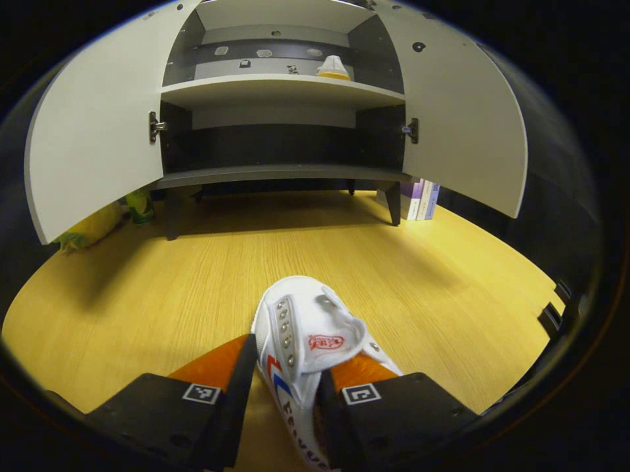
The distance between the lens and the white shoe at (307, 328) is 13.2cm.
Of the surface at (225, 261) and the surface at (111, 313), the one in front from the camera's view is the surface at (111, 313).
Taking the cabinet at (284, 88) as the reference, the surface at (371, 108) is farther away by 13.3cm.
In the depth comparison of the surface at (366, 279) and the surface at (335, 347), the closer one is the surface at (335, 347).
The white shoe at (307, 328) and the surface at (366, 279) sit about 16.2cm from each other.
From the lens, the surface at (319, 267) is about 29.6cm away.
